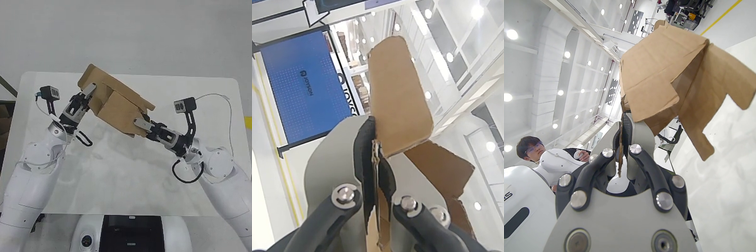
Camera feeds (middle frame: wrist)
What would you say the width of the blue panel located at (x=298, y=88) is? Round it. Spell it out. three feet
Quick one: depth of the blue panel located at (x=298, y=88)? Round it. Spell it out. eleven feet
